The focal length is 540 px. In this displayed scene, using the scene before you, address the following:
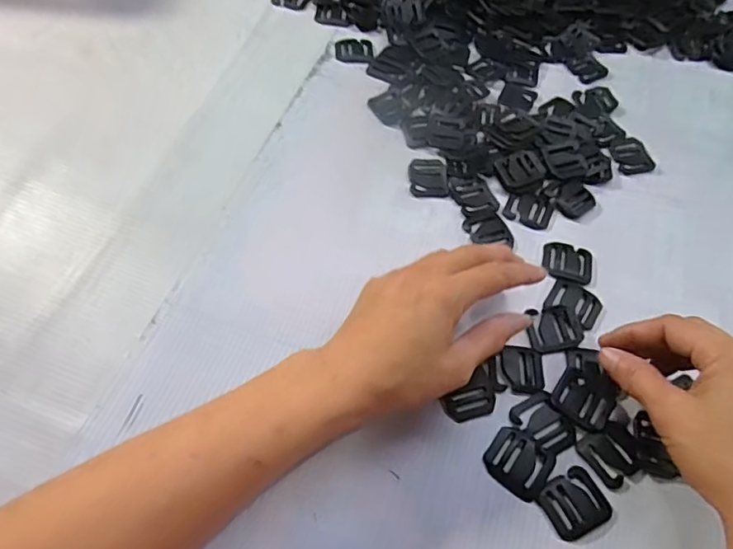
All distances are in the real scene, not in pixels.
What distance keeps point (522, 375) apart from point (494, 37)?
13.73 inches

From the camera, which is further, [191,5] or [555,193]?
[191,5]

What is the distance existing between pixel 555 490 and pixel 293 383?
0.159 meters

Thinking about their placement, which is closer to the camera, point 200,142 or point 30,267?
point 30,267

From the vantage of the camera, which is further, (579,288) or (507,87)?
(507,87)

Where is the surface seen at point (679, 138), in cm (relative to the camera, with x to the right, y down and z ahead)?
(26.9, -11.6, 46.4)

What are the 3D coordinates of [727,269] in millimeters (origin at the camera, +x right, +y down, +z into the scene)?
(267, -3, 400)

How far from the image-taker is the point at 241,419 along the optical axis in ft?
0.841

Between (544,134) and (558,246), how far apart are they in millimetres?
106

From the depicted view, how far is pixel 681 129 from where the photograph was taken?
1.542 ft

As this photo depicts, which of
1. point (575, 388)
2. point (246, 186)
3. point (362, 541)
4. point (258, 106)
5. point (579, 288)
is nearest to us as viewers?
point (362, 541)

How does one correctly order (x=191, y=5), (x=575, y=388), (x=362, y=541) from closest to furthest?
1. (x=362, y=541)
2. (x=575, y=388)
3. (x=191, y=5)

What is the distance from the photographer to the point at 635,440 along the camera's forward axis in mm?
318

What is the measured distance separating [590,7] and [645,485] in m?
0.462

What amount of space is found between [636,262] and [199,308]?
0.311 m

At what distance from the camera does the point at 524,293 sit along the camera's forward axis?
1.216 ft

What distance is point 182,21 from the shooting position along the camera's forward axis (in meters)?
0.528

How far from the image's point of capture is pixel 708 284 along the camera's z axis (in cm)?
39.3

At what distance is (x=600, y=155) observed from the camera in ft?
1.446

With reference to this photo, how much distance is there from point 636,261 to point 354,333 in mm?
232

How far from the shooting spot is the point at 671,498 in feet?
0.999

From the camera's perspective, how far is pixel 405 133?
0.451 m

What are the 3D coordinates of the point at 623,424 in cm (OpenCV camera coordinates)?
(15.4, 9.0, 32.5)
